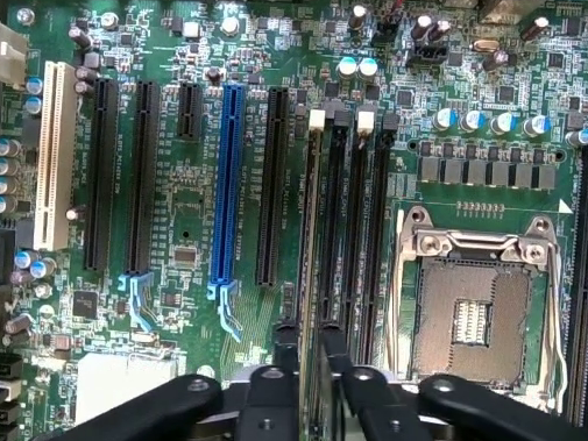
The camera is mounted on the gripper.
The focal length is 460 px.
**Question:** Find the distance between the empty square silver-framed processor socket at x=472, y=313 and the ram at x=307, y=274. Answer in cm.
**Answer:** 7.8

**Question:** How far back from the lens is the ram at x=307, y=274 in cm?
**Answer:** 21.4

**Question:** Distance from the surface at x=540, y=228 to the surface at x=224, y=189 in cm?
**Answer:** 14.7

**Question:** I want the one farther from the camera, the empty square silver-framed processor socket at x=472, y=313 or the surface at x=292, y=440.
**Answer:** empty square silver-framed processor socket at x=472, y=313

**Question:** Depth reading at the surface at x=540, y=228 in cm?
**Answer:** 21.5

